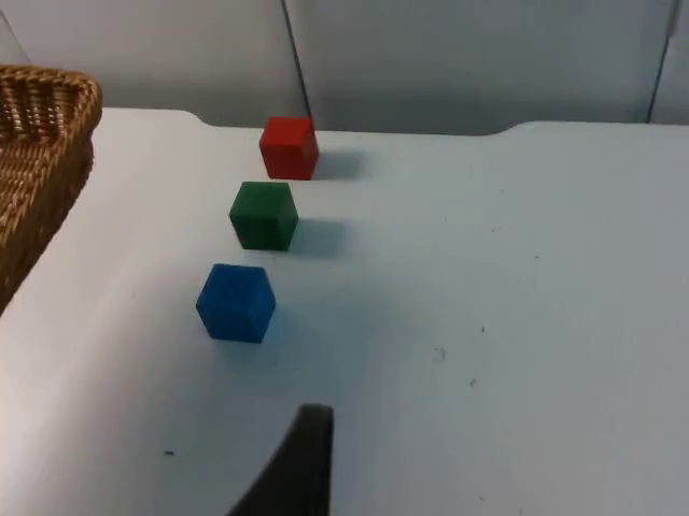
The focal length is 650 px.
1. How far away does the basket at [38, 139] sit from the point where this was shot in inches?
approximately 19.5 in
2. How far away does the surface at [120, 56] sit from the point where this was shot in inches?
approximately 34.1 in
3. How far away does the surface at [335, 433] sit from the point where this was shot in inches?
approximately 20.5 in
